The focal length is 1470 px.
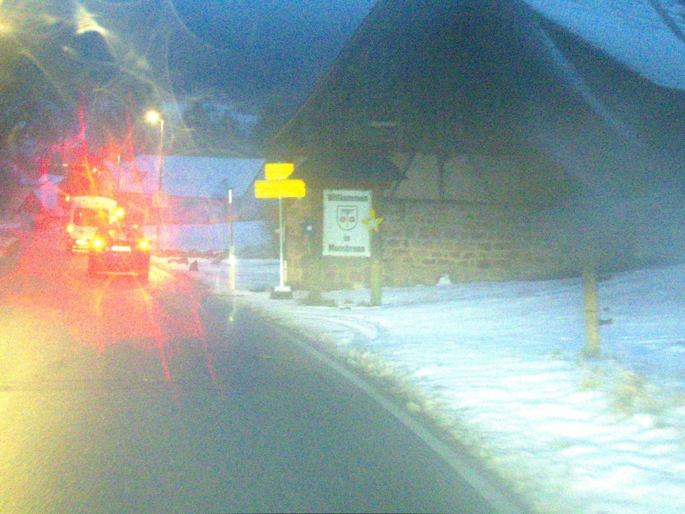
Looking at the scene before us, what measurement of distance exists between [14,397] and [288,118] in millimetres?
18723

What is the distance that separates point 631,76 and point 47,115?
28.0 metres

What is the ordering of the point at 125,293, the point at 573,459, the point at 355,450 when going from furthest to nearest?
the point at 125,293, the point at 355,450, the point at 573,459

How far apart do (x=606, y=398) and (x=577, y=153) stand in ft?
69.4

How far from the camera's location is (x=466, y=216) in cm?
3372

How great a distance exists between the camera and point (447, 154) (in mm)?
33902

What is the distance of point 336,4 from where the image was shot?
100 feet

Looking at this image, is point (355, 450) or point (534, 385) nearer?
point (355, 450)

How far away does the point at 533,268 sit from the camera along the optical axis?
108 feet

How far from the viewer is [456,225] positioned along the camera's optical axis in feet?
111

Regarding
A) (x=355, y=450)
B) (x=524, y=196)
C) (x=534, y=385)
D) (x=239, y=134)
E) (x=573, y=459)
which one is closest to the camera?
(x=573, y=459)

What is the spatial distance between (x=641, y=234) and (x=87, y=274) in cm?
1587

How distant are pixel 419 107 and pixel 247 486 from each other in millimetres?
26324

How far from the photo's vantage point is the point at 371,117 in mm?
34896

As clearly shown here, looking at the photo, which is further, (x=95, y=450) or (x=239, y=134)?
(x=239, y=134)

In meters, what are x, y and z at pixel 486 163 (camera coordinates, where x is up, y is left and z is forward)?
(2.11, -3.27, 33.37)

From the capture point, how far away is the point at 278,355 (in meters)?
31.0

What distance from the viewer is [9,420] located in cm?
1113

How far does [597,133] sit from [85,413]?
2214 cm

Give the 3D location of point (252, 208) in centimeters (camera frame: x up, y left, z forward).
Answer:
(102, 190, 3094)

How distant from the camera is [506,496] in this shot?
8425 millimetres

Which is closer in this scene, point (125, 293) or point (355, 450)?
point (355, 450)

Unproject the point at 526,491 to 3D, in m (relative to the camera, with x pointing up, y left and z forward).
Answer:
(-1.35, -1.06, 8.50)
